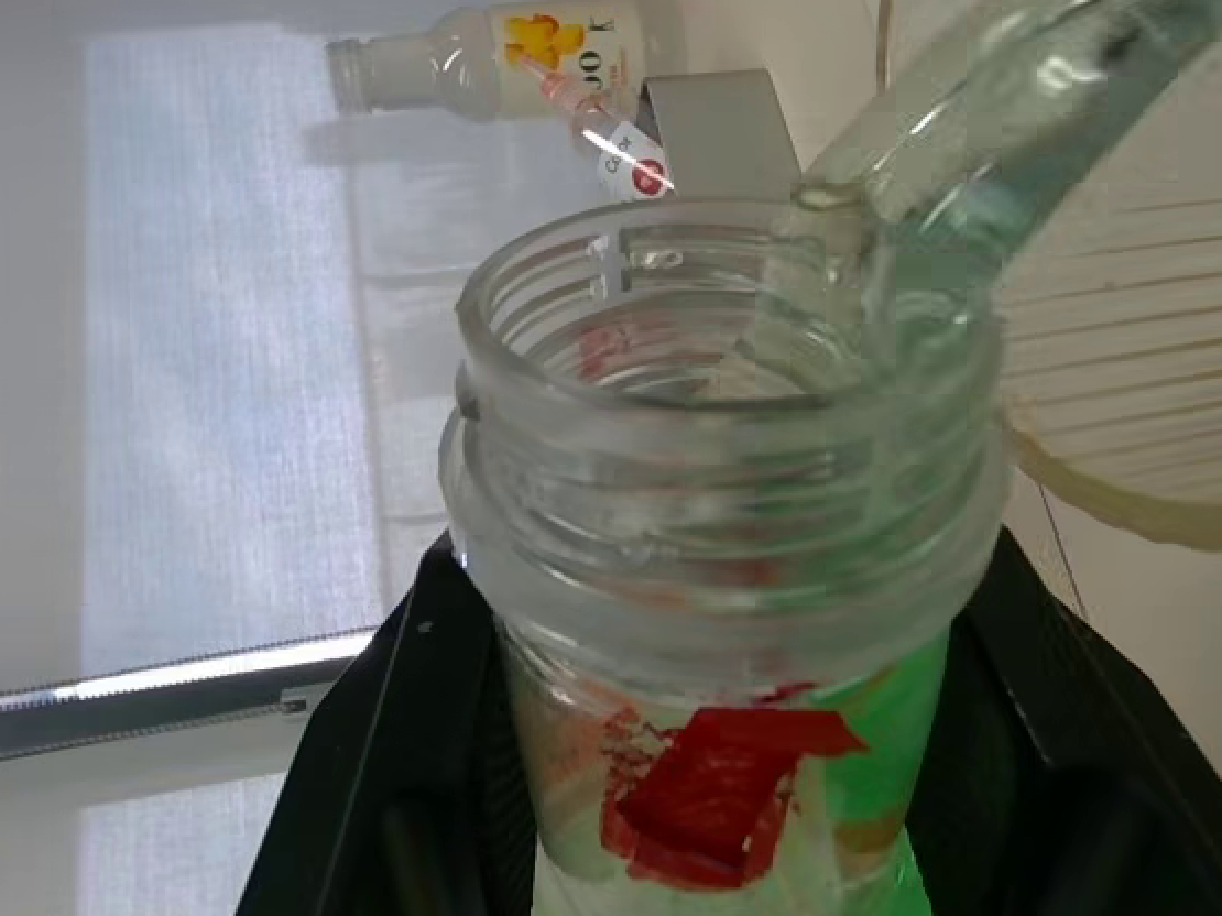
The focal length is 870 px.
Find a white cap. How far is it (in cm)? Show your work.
Location: (377, 75)
Edges: (332, 79), (434, 68)
Span in the image = √((434 − 332)² + (79 − 68)²) = 103 px
Actual span ≈ 5.8 cm
Depth = focal length × actual span ÷ span in the image = 870 × 5.8 ÷ 103 = 49.0 cm
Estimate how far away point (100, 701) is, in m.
0.635
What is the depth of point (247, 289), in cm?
77.6
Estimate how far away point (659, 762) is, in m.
0.059
